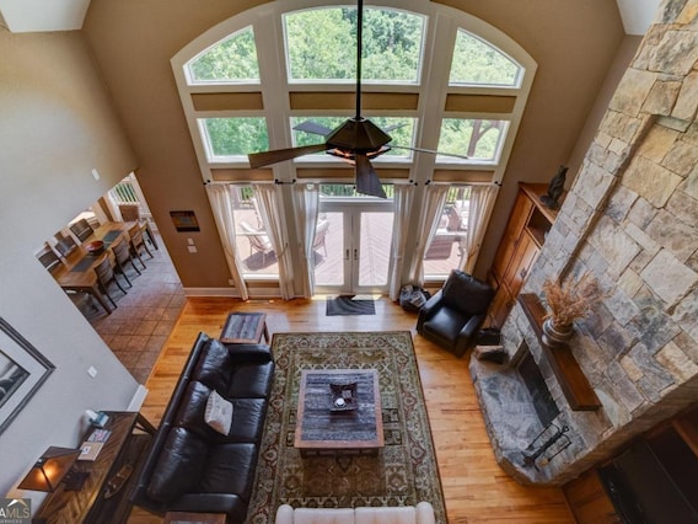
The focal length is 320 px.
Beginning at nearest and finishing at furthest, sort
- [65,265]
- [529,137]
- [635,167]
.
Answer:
[635,167]
[529,137]
[65,265]

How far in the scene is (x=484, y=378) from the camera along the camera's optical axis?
15.0 feet

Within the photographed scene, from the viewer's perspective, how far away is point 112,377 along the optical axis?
4.12 m

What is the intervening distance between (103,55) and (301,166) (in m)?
2.68

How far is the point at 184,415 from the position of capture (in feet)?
11.7

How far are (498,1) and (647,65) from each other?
1899 millimetres

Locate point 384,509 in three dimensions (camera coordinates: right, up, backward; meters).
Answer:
(0.33, -2.37, -3.07)

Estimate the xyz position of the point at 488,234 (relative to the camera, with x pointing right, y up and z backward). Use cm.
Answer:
(240, 48, -552)

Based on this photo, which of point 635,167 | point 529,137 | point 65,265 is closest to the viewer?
point 635,167

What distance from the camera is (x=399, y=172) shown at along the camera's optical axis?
4878 mm

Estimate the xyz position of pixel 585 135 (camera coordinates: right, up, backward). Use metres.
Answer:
(3.20, 1.70, -4.35)

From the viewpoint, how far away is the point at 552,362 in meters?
3.22

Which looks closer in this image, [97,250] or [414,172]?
[414,172]

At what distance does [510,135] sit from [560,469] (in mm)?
4064

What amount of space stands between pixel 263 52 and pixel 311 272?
346 cm

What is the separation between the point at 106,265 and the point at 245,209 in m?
2.72

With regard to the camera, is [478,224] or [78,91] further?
[478,224]

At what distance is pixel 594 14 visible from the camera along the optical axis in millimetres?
3623

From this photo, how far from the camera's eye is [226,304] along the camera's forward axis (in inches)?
244

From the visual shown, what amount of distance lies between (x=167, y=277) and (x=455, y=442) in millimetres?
6150

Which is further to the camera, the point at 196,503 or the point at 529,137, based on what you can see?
the point at 529,137

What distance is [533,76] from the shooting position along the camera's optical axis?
13.2 ft

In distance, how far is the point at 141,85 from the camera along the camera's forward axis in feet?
13.5
